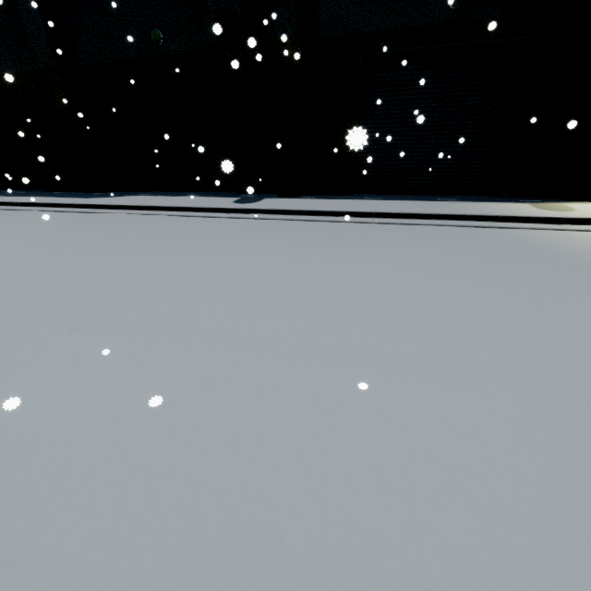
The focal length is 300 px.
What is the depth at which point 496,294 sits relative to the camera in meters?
4.97

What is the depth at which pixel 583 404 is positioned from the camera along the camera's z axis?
9.61 ft

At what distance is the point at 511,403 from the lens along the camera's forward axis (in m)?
2.98

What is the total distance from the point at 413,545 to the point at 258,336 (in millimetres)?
2726

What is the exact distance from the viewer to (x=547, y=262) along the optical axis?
6.05 m

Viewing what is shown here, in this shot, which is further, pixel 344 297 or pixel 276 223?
pixel 276 223

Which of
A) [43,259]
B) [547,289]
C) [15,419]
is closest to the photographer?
[15,419]

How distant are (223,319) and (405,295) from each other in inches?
119

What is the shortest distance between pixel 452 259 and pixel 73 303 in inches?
290

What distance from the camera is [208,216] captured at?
10359 millimetres

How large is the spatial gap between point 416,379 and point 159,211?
11069 millimetres

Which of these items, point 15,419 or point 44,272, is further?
point 44,272

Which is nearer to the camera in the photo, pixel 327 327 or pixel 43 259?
pixel 327 327

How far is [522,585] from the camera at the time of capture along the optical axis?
1.79 meters

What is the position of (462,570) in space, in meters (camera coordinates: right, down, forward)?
(1.05, 1.73, 1.87)

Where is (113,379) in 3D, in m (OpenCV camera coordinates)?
(-2.13, 0.99, 3.45)

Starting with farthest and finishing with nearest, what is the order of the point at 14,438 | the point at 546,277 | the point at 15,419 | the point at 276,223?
the point at 276,223
the point at 546,277
the point at 15,419
the point at 14,438

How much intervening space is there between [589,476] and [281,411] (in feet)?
8.43

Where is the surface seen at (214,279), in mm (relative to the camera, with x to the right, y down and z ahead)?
(-1589, -318, 5812)

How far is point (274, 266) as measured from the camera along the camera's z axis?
630 centimetres

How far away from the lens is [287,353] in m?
3.77

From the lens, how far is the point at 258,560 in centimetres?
195

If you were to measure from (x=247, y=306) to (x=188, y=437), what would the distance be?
2385mm
